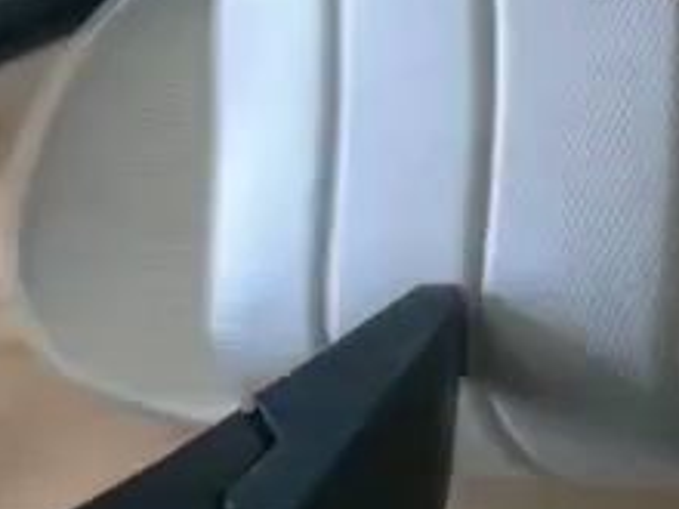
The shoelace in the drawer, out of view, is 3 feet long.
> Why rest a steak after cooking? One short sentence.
Resting helps the meat keep its juices when it is cut.
> Is pixel (x=35, y=421) nearer the camera than the grey-white slide at (x=473, y=50), or is it the reverse?
The grey-white slide at (x=473, y=50).
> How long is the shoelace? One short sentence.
The shoelace is 3 feet long.
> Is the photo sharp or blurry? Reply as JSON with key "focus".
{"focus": "blurry"}
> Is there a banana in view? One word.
No
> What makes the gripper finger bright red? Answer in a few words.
It isn't red; it's black.
